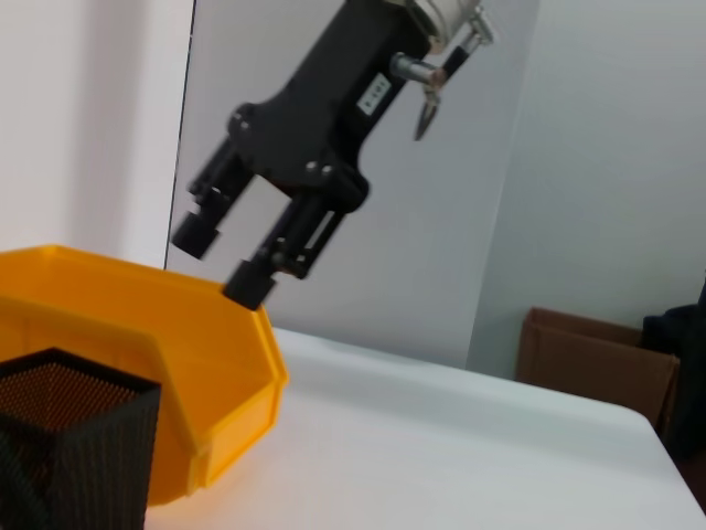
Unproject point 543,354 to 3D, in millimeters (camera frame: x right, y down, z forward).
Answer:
(779, 343, 2664)

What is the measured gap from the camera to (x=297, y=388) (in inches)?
25.59

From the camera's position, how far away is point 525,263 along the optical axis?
3.028 meters

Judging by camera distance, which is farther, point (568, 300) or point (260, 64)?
point (568, 300)

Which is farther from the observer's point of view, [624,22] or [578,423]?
[624,22]

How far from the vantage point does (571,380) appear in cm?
261.7

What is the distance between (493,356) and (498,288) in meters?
0.319

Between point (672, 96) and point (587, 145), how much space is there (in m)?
0.374

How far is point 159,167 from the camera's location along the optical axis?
2.571ft

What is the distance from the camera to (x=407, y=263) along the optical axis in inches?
32.39

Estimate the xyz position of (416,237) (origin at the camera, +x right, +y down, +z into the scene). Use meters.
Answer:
(0.086, -0.037, 0.815)

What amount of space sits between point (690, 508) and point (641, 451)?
4.01 inches

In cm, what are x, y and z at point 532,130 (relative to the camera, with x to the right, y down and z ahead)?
(80.2, -59.1, 290.8)

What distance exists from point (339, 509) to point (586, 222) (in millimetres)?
2724

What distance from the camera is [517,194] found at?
2.975m

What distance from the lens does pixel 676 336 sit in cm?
260.1

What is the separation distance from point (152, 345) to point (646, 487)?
1.430 feet

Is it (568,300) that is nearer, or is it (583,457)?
(583,457)

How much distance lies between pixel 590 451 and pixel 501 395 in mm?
120

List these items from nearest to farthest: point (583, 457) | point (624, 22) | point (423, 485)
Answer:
point (423, 485)
point (583, 457)
point (624, 22)

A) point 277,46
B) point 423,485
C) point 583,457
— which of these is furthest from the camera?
point 277,46

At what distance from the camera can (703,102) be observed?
277.3cm

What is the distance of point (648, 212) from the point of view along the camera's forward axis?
2887 mm
